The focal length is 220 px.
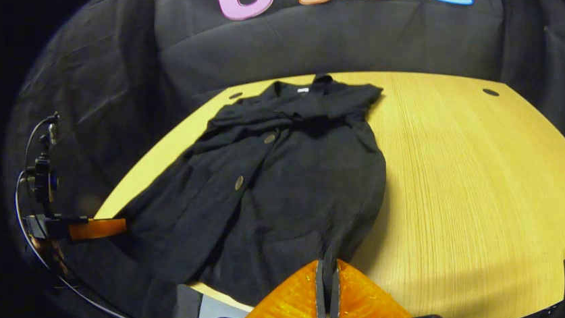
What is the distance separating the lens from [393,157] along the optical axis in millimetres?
295

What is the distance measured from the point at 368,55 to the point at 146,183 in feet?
2.679

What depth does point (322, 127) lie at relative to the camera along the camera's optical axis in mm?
388

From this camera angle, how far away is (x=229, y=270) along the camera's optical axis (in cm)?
19.6

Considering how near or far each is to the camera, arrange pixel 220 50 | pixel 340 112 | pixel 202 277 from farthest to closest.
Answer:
pixel 220 50 > pixel 340 112 > pixel 202 277

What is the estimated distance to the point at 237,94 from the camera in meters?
0.779

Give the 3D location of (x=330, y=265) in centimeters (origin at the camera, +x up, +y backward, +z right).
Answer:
(-7.7, -12.6, 2.9)

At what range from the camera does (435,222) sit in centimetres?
18.8

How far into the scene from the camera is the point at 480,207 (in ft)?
0.590

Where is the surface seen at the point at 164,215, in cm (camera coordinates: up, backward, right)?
(-8.7, -29.9, -18.7)

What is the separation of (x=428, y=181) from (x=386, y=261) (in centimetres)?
13.7

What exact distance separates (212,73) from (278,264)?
1.045 meters

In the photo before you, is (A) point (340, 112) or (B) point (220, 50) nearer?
(A) point (340, 112)

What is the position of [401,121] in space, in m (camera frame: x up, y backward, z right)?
(0.088, -0.377, 0.220)

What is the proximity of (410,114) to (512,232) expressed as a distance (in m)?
0.326

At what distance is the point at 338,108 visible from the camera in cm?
41.0

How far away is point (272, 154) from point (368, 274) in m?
0.239

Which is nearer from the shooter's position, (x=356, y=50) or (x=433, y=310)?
(x=433, y=310)

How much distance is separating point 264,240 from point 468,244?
8.62 inches

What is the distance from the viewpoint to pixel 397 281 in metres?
0.151

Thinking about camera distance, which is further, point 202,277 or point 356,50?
point 356,50

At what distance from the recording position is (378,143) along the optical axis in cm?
33.2

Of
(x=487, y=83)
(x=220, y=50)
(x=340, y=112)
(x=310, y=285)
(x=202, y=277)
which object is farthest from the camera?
(x=220, y=50)
